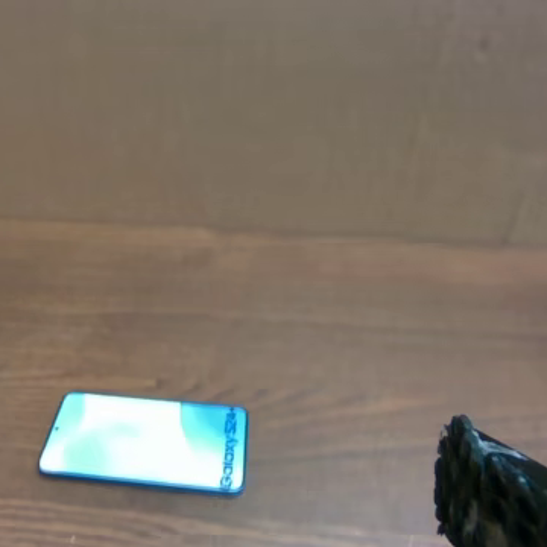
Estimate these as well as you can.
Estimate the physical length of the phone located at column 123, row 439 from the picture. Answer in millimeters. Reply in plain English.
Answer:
Along its longest axis, the phone located at column 123, row 439 measures 157 millimeters.
